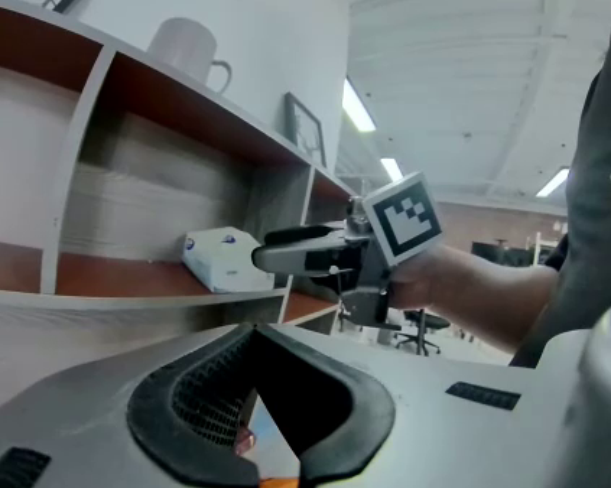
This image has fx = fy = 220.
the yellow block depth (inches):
Yellow block not visible
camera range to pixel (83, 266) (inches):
6.3
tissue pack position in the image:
(224, 260)
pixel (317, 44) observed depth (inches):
20.3
